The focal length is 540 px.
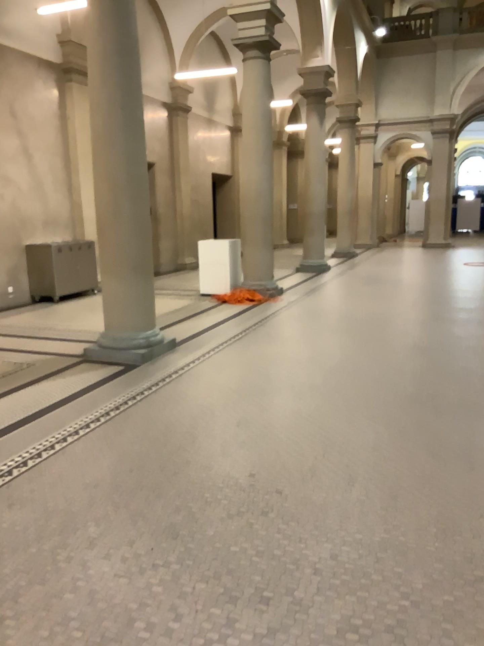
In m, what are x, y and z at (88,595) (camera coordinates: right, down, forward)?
(-0.61, 1.12, 2.16)

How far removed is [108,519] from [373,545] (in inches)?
50.5

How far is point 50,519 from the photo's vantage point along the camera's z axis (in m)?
2.71

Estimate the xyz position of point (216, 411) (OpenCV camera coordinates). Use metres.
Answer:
(-0.19, 0.73, 4.17)

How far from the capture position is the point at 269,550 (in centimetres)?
243

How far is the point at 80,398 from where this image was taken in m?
4.47

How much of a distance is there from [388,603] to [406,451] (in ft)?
4.57

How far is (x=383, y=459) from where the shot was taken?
329 centimetres

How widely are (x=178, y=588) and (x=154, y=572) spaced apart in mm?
153

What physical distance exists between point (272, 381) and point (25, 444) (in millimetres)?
2142

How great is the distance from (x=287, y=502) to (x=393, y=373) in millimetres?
2427

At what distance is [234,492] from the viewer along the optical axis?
2.95m

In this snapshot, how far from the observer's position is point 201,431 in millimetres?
3795

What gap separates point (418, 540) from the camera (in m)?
2.48

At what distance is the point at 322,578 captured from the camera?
2.24 meters

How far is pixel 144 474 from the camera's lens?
3168 millimetres

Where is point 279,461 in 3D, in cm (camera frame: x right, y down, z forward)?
(24, 89, 330)
